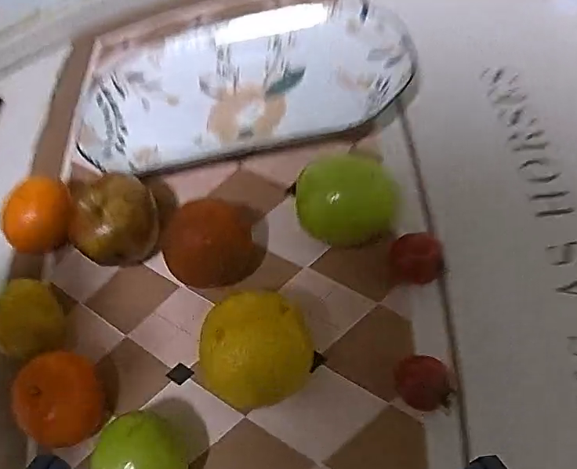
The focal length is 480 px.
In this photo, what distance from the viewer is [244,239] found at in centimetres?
30.1

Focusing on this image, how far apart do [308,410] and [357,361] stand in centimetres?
4.0

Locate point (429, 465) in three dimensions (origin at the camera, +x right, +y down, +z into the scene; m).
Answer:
(0.078, 0.121, 0.232)

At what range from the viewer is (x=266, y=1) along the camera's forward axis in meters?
0.479

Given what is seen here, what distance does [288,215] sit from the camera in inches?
13.06

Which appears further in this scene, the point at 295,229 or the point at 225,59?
the point at 225,59

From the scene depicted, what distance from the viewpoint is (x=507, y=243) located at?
0.289 meters

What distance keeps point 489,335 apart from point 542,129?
17.4 centimetres

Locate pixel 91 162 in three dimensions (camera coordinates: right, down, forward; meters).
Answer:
(-0.161, -0.064, 0.378)

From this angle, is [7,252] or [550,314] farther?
[7,252]

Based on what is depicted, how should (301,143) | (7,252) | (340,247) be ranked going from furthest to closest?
1. (7,252)
2. (301,143)
3. (340,247)

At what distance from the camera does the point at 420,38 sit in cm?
40.3

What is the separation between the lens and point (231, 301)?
0.832 feet

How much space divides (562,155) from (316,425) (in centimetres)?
25.9

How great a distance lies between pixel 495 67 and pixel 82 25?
0.451 meters

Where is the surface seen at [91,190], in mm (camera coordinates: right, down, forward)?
(-132, -33, 309)

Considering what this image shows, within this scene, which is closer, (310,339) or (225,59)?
(310,339)

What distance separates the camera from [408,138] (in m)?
0.346

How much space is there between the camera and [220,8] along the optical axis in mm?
490

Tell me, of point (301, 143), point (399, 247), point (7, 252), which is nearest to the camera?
point (399, 247)

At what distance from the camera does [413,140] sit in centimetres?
34.4

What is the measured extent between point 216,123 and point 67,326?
0.195 metres

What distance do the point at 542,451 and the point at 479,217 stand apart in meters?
0.152
